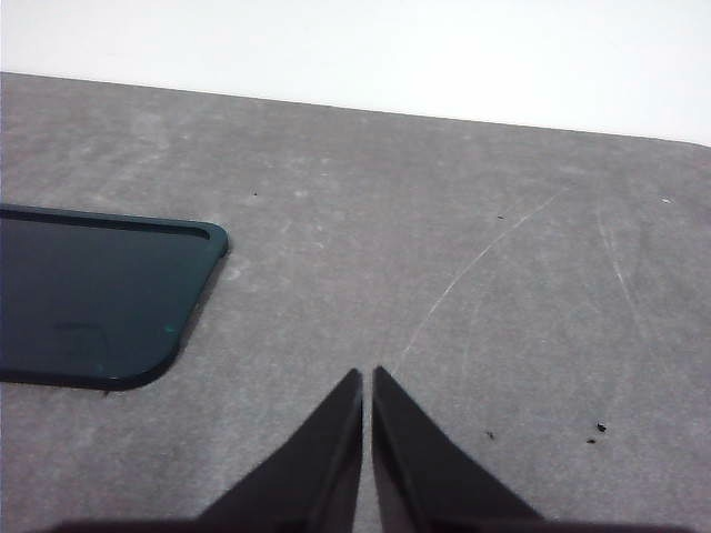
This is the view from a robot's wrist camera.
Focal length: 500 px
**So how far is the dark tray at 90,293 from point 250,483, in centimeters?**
It comes to 28.2 centimeters.

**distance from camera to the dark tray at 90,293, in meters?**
Looks like 0.312 meters.

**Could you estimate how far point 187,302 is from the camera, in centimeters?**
The camera is 30.9 centimeters from point 187,302.

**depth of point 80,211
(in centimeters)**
Somewhere near 39.8 centimeters.

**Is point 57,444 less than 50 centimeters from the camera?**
yes

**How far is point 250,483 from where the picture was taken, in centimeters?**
Its depth is about 7.5 centimeters.

